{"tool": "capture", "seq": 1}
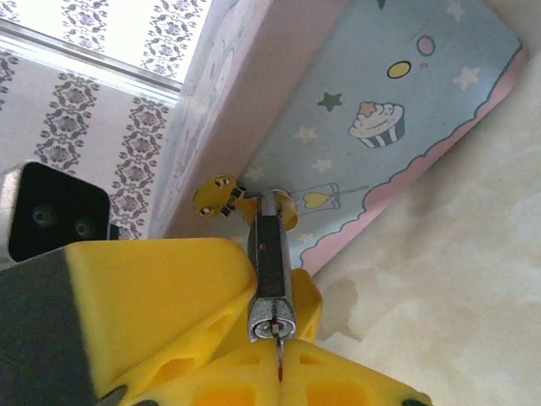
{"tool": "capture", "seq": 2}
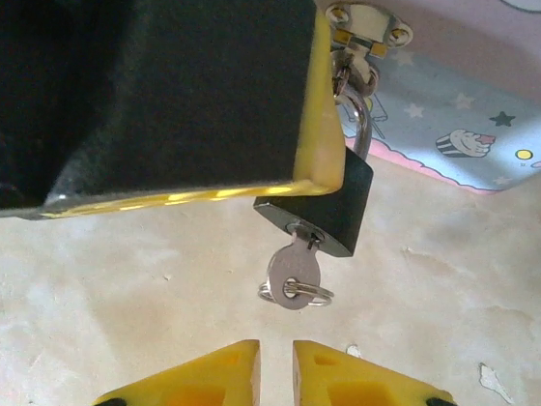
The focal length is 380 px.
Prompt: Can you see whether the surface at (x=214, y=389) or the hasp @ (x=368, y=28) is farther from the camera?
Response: the hasp @ (x=368, y=28)

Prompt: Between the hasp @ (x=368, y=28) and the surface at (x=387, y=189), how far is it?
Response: 74 millimeters

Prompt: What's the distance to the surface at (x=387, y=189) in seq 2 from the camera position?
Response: 155 millimeters

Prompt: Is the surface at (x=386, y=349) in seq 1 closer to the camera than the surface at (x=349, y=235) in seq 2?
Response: no

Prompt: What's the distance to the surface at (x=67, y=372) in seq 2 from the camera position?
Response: 122 millimeters

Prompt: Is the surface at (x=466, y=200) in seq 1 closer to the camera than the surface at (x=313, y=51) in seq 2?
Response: no

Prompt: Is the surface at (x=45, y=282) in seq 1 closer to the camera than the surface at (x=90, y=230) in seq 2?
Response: yes

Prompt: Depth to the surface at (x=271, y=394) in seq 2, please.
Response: 127 millimeters

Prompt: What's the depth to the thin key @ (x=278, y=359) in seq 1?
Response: 78 millimeters

